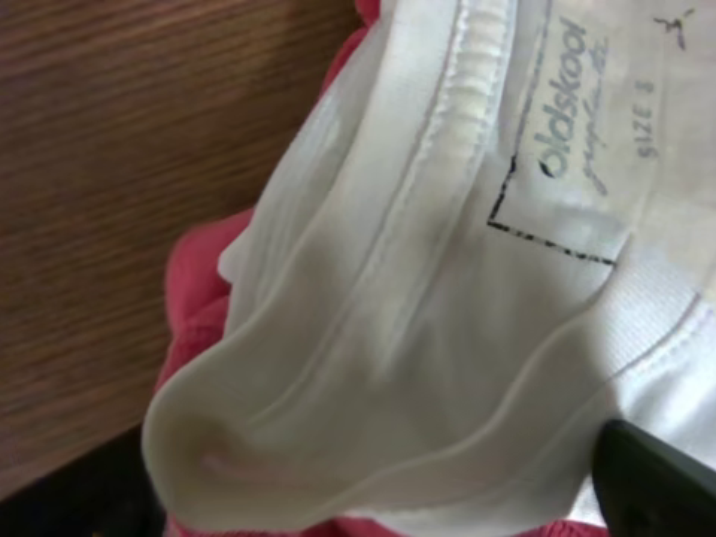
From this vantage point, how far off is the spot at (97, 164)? about 113 millimeters
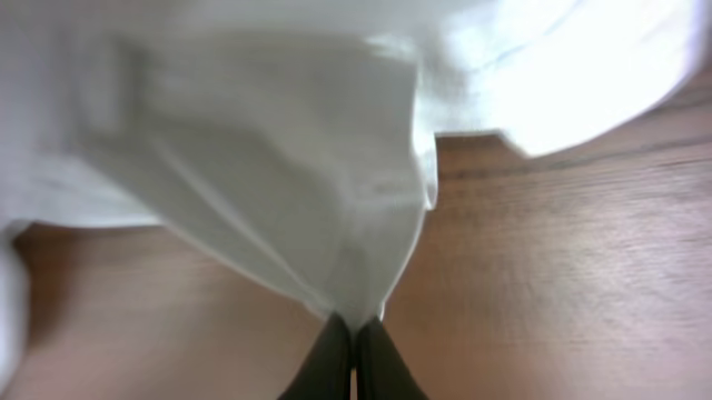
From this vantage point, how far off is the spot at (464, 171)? about 112 millimeters
